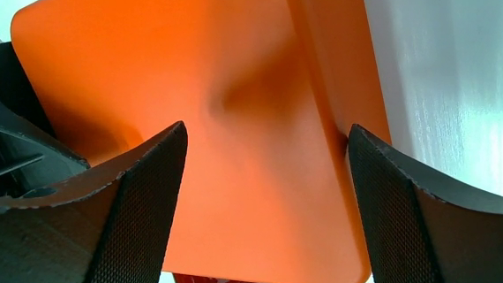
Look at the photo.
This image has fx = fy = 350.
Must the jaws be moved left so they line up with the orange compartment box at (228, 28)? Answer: Yep
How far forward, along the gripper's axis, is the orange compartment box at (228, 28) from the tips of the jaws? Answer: The orange compartment box at (228, 28): 0.03 m.
